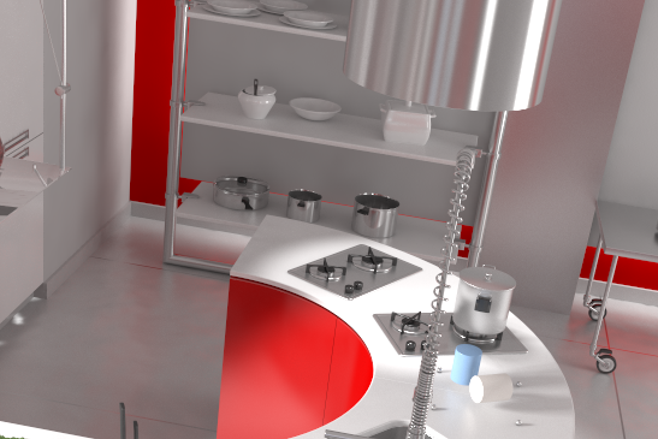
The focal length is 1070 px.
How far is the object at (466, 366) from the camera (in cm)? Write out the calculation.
Edge pixels: (470, 344), (462, 385)
Physical size ≈ 12.6 cm
Size in the image = √((470 − 462)² + (385 − 344)²) = 42 px
Distance from the camera = focal length × physical size / size in the image = 1070 × 12.6 / 42 = 321.0 cm
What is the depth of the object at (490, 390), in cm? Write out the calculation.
Edge pixels: (468, 390), (513, 386)
Physical size ≈ 13.2 cm
Size in the image = √((513 − 468)² + (390 − 386)²) = 45 px
Distance from the camera = focal length × physical size / size in the image = 1070 × 13.2 / 45 = 313.9 cm
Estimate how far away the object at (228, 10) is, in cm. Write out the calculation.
Edge pixels: (204, 4), (260, 11)
Physical size ≈ 27.1 cm
Size in the image = √((260 − 204)² + (11 − 4)²) = 56 px
Distance from the camera = focal length × physical size / size in the image = 1070 × 27.1 / 56 = 517.8 cm
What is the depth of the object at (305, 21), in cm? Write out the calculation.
Edge pixels: (281, 16), (336, 25)
Physical size ≈ 26.9 cm
Size in the image = √((336 − 281)² + (25 − 16)²) = 56 px
Distance from the camera = focal length × physical size / size in the image = 1070 × 26.9 / 56 = 514.0 cm
